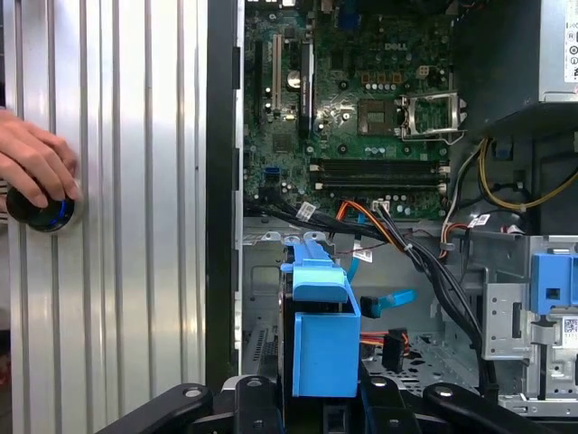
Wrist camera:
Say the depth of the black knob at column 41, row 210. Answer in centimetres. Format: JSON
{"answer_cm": 39.1}
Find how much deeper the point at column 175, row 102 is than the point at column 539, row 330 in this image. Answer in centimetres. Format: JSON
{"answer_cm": 16.2}
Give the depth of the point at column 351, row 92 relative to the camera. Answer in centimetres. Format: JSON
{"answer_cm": 41.9}
